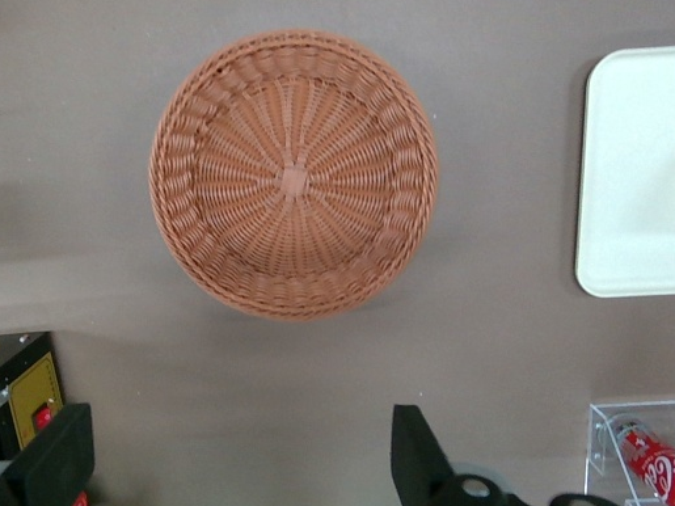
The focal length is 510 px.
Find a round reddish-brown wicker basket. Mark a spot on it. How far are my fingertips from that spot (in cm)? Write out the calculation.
Where the fingertips would meet: at (246, 412), depth ≈ 16.3 cm
Round reddish-brown wicker basket: at (294, 164), depth ≈ 55.4 cm
Forward = object depth - fingertip depth = 55.4 - 16.3 = 39.1 cm
Right of the fingertips ≈ 2.3 cm
Down from the fingertips ≈ -14.5 cm
Distance = √(forward² + right² + down²) = √(39.1² + 2.3² + (-14.5)²) = 41.8 cm
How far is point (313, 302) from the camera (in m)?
0.55
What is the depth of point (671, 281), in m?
0.57
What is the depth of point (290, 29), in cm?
48.7
